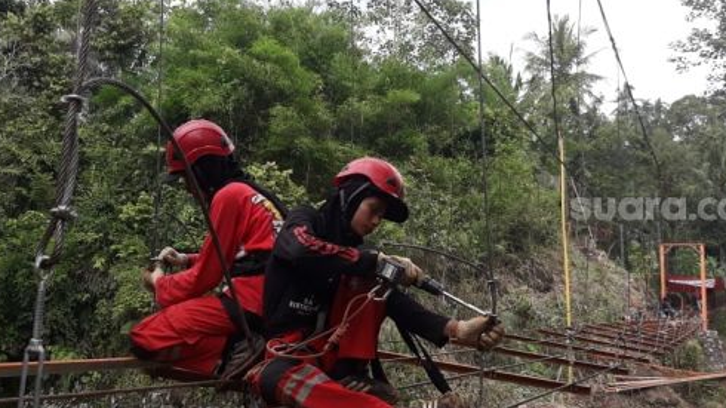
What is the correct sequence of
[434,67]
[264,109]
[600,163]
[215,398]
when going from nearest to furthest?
[215,398]
[264,109]
[434,67]
[600,163]

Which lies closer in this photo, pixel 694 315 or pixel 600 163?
pixel 694 315

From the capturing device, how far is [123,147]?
28.7 feet

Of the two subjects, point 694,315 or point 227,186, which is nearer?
point 227,186

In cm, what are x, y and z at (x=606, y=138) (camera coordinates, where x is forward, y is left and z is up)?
(1856, -599, 160)

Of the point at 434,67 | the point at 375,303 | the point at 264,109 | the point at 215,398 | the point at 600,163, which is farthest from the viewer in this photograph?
the point at 600,163

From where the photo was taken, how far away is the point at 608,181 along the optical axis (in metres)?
18.3

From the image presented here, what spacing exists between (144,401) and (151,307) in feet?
3.94

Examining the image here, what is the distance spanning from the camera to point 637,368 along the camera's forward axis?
688 cm

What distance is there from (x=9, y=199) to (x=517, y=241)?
6.67 m

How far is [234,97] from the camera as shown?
8566 millimetres

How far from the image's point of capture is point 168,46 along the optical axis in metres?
9.37

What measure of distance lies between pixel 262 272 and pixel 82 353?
6.83m

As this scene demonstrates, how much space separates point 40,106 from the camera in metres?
9.70

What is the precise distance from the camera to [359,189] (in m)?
1.88

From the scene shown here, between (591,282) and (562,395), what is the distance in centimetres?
352

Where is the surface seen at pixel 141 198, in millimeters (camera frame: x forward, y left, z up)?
(7768, 2359, 63)

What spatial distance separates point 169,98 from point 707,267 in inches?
629

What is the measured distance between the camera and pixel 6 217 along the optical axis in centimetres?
846

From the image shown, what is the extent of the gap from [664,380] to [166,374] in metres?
4.17

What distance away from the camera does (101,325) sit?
7.96 meters

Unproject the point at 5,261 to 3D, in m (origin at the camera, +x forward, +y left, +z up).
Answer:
(7.95, 3.93, -0.64)

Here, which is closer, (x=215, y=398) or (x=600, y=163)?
(x=215, y=398)
